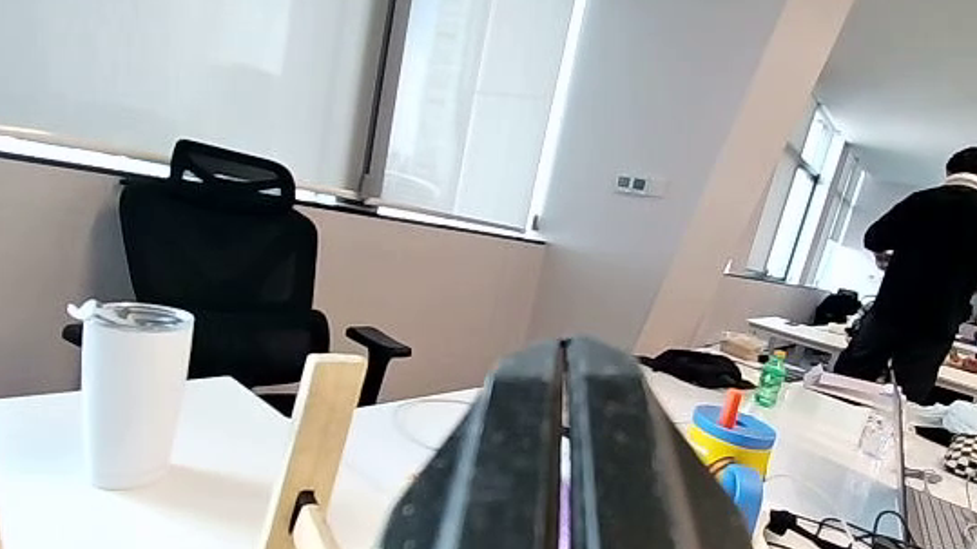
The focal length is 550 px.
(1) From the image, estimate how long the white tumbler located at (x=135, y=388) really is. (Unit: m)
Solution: about 0.182 metres
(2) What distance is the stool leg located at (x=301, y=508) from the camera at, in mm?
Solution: about 250 millimetres
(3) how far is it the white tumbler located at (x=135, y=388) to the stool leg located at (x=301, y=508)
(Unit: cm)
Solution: about 38.2 centimetres
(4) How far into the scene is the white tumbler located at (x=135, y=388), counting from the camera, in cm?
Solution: about 51.3 centimetres
